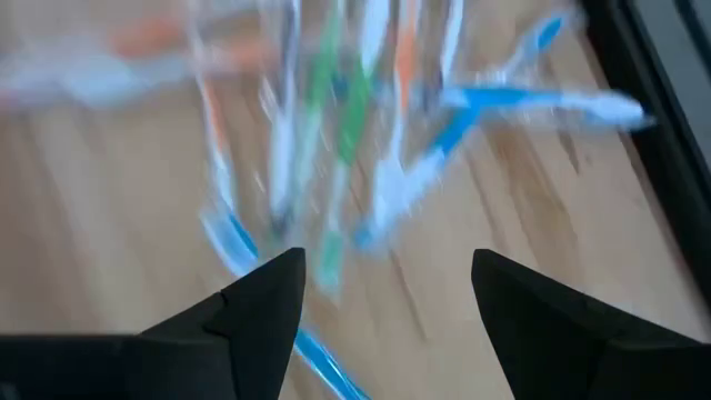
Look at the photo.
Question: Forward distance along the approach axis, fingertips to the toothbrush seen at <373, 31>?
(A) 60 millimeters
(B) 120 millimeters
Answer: (B)

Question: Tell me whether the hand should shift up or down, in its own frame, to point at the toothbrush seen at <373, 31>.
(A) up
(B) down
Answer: (A)

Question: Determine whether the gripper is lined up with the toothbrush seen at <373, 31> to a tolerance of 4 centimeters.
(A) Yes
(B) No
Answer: (B)

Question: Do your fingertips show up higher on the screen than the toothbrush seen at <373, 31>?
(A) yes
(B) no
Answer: (B)

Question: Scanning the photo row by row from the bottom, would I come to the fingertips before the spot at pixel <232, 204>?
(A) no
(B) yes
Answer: (B)

